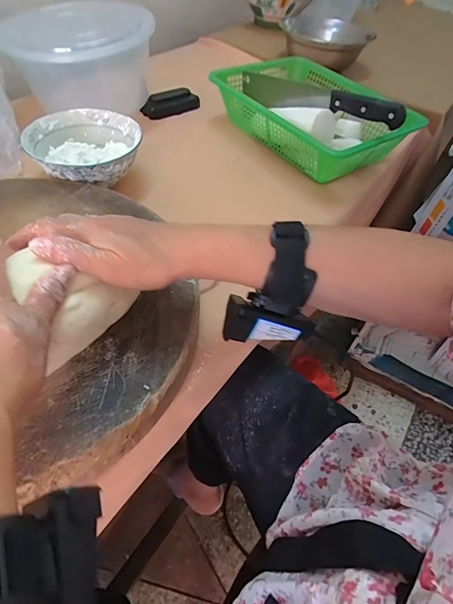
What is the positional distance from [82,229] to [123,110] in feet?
1.573

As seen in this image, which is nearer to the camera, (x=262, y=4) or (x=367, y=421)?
(x=262, y=4)

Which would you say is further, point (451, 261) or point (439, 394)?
point (439, 394)

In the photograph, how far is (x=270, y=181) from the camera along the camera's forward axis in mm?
548

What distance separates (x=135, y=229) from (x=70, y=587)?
0.213 metres

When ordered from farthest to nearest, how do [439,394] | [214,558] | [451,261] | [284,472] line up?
[439,394] > [214,558] > [284,472] > [451,261]

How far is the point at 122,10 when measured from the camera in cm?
56.8

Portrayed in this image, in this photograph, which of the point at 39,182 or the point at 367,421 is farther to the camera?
the point at 367,421

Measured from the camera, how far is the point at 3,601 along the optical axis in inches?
5.36

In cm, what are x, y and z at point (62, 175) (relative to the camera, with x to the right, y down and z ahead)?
(-19.8, -15.3, 44.1)

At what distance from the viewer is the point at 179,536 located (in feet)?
2.819

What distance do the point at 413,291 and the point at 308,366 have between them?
3.143 feet

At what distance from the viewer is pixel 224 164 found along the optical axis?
552 millimetres

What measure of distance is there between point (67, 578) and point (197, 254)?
0.654ft

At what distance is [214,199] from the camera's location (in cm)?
58.5

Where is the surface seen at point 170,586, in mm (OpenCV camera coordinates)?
(-121, 620, 796)

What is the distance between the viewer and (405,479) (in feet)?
1.297

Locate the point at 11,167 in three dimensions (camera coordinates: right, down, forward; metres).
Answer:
(-0.291, -0.182, 0.495)

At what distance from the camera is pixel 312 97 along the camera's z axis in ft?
1.870

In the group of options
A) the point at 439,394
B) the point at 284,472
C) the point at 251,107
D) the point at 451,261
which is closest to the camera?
the point at 451,261

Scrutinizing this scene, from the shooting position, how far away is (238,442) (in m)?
0.445

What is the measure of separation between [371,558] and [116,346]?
0.244 metres

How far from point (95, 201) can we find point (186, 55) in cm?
69.5
